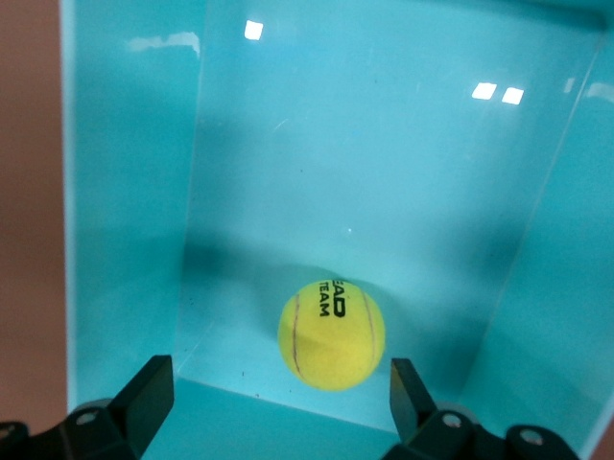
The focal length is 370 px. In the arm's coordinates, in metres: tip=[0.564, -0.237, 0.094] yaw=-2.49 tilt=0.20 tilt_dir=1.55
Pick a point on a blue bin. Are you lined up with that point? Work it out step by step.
Blue bin: pixel (125, 192)
Going straight down, the gripper lands at: (298, 317)
Offset right in the picture ≈ -0.082 m
Offset up in the picture ≈ 0.072 m
Picture right, in the arm's axes = (cos(yaw), sin(yaw)) = (cos(-2.49), sin(-2.49)) = (-0.795, -0.606)
Picture up, in the arm's axes = (-sin(yaw), cos(yaw)) = (0.606, -0.795)
Move = offset right × picture right + offset up × picture up = -0.082 × (-0.795, -0.606) + 0.072 × (0.606, -0.795) = (0.109, -0.008) m
New position = tip + move = (0.564, -0.237) + (0.109, -0.008) = (0.673, -0.245) m
Length of the move = √(0.109² + (-0.008)²) = 0.109 m
Lined up (within 0.02 m)? 0.109 ≥ 0.02, so no
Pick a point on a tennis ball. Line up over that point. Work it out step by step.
Tennis ball: pixel (331, 335)
Going straight down, the gripper lands at: (298, 317)
Offset right in the picture ≈ 0.019 m
Offset up in the picture ≈ -0.007 m
Picture right, in the arm's axes = (cos(yaw), sin(yaw)) = (cos(-2.49), sin(-2.49)) = (-0.795, -0.606)
Picture up, in the arm's axes = (-sin(yaw), cos(yaw)) = (0.606, -0.795)
Move = offset right × picture right + offset up × picture up = 0.019 × (-0.795, -0.606) + (-0.007) × (0.606, -0.795) = (-0.019, -0.006) m
New position = tip + move = (0.564, -0.237) + (-0.019, -0.006) = (0.545, -0.243) m
Length of the move = √((-0.019)² + (-0.006)²) = 0.01992 m
Lined up before the move (within 0.02 m)? 0.01992 < 0.02, so yes
